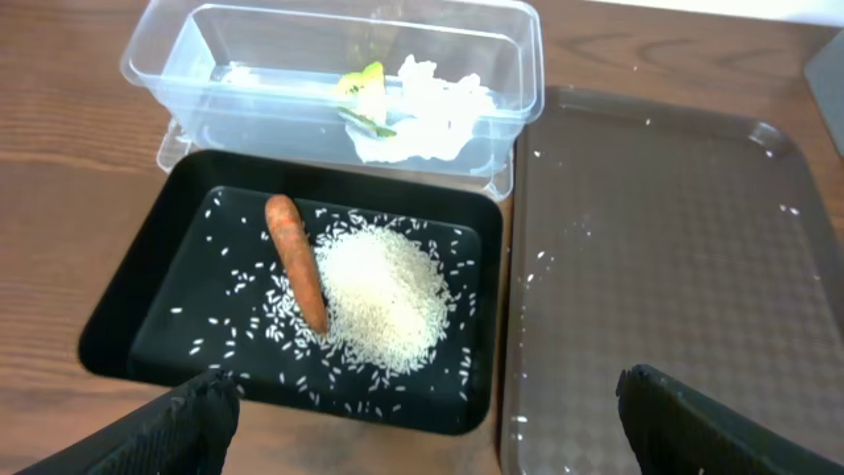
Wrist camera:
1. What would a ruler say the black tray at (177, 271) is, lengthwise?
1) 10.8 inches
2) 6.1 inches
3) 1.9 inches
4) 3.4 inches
1)
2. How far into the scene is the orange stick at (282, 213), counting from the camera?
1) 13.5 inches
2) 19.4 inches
1)
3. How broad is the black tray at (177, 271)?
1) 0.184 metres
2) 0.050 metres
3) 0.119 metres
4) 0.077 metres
1)
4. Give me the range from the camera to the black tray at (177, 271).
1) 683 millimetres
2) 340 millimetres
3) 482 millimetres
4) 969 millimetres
2)
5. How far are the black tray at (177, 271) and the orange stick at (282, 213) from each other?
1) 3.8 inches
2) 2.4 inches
1)
